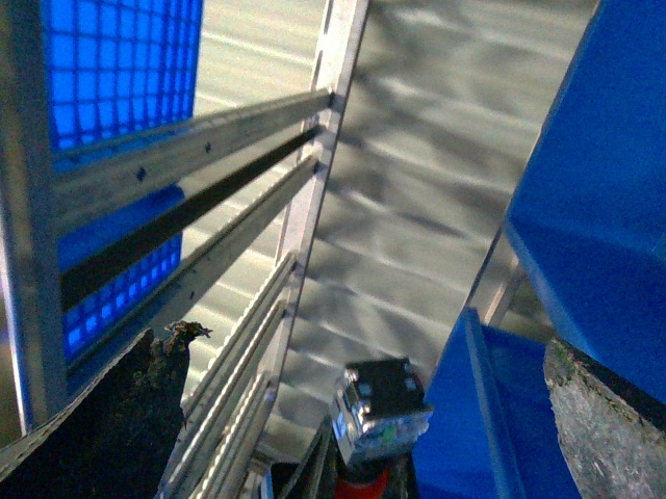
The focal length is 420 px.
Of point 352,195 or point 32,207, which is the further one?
point 352,195

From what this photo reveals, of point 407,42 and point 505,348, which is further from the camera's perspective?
point 407,42

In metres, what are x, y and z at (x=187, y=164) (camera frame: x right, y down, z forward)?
(-0.127, -0.078, 0.363)

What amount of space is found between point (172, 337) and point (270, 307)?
2.957 ft

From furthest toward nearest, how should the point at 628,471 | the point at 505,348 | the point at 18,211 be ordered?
the point at 505,348 > the point at 18,211 > the point at 628,471

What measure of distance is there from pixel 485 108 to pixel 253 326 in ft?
2.388

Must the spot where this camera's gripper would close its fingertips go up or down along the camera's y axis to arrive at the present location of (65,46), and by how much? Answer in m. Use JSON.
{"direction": "up", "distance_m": 0.152}

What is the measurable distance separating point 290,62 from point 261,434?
1085 mm

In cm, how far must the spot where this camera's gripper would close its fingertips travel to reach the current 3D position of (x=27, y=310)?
16.2

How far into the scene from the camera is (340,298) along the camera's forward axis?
4.072ft

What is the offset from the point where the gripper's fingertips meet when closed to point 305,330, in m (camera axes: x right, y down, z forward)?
(-0.094, 0.218, 1.205)

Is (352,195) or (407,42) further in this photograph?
(352,195)

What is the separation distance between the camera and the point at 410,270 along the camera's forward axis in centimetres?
116.2

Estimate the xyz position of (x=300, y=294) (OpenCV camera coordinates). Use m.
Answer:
(-0.096, 0.121, 1.222)

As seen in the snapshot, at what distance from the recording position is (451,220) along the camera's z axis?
3.560ft

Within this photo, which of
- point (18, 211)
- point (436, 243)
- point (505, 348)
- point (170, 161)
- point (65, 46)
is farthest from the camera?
point (436, 243)

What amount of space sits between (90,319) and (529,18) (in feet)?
3.269

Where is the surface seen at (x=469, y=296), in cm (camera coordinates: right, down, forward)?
(37.3, 11.8, 112.7)

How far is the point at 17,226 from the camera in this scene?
161mm

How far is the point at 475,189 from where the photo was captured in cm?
104.2

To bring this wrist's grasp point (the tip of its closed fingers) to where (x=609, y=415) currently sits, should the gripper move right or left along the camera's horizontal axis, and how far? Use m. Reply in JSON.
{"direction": "right", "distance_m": 0.044}

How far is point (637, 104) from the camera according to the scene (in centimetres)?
42.1

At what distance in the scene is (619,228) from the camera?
1.546 ft

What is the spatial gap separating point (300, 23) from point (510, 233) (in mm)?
809

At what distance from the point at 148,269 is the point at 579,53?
50.5 cm

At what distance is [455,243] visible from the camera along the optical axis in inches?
43.47

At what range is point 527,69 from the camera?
0.916 m
